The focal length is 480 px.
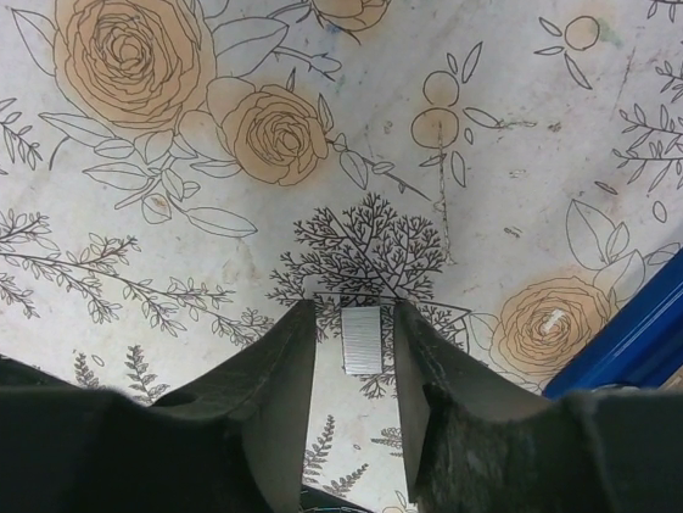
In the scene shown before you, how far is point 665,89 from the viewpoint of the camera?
0.120 meters

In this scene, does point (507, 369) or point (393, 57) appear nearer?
point (393, 57)

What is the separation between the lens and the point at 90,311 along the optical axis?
15.5cm

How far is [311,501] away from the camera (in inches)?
8.35

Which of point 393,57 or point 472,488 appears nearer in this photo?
point 472,488

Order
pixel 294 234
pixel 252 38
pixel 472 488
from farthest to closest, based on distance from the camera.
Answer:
1. pixel 294 234
2. pixel 252 38
3. pixel 472 488

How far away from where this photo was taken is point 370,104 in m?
0.124

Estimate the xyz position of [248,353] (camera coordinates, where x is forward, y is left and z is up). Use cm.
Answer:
(9.9, 1.9, -2.0)

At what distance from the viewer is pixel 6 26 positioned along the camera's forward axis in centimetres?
11.9

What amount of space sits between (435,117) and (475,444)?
9.7cm

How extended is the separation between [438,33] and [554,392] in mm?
121

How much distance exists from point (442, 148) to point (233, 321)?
0.085m

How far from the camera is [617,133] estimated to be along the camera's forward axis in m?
0.125

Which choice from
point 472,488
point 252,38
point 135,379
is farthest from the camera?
point 135,379

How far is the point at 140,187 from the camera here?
13.6 cm

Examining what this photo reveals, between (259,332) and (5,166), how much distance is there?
87 millimetres

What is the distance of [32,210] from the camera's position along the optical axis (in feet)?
0.460

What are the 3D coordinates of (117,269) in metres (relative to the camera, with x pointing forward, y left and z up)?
(0.148, 0.069, -0.004)

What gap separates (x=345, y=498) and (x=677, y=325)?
0.137 metres

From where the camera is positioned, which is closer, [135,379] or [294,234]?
[294,234]

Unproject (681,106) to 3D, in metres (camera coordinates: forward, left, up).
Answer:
(0.121, -0.090, 0.040)

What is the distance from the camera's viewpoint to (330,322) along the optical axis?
15.4cm

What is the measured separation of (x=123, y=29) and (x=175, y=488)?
11.4 centimetres
